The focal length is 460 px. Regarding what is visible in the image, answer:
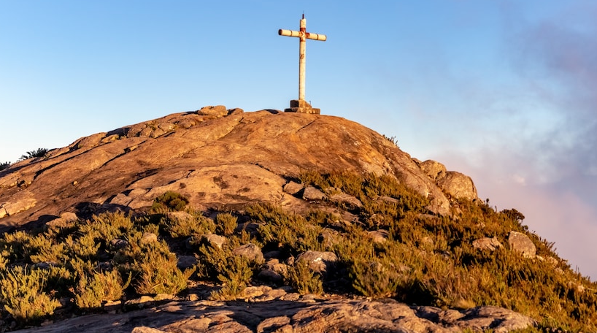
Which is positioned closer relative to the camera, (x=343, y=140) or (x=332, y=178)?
(x=332, y=178)

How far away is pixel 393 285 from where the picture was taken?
7.64 m

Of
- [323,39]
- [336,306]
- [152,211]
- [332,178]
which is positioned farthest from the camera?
[323,39]

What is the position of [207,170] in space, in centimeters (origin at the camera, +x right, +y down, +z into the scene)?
(-313, 13, 1626)

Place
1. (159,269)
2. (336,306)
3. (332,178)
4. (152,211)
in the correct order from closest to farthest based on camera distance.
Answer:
(336,306)
(159,269)
(152,211)
(332,178)

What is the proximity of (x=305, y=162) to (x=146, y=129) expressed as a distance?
873 centimetres

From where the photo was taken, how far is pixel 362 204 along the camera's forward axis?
1456cm

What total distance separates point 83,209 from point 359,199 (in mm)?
8762

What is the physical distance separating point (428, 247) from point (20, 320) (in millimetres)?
8369

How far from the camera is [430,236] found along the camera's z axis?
1206 centimetres

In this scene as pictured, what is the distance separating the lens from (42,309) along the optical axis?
25.3ft

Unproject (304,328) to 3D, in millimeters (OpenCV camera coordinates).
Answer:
(80, 1955, 5628)

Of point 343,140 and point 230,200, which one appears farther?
point 343,140

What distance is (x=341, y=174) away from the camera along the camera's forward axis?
16.7m

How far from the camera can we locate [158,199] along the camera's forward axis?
14.4 metres

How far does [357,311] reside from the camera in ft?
19.8

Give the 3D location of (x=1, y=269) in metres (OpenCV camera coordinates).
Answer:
(-6.34, 2.21, 10.37)

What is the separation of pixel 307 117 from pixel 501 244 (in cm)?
1195

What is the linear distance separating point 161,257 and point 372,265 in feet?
13.1

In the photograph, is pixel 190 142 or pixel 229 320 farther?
pixel 190 142

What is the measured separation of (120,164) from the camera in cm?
1844

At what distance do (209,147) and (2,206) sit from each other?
24.1 ft

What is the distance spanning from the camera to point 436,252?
11.3 meters
